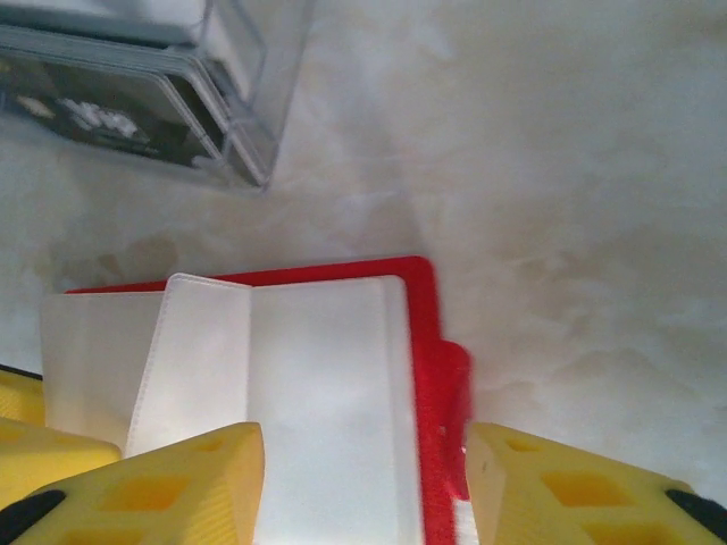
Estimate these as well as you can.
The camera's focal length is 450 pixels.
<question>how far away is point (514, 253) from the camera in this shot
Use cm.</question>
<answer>Roughly 14.7 cm.</answer>
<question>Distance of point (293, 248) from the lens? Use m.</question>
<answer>Somewhere near 0.167 m.</answer>
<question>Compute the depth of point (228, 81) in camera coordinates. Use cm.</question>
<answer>That's 13.3 cm.</answer>
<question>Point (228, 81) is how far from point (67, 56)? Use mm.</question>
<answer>Somewhere around 46 mm.</answer>
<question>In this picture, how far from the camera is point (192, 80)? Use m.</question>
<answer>Its depth is about 0.122 m.</answer>
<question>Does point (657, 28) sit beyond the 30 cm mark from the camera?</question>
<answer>no</answer>
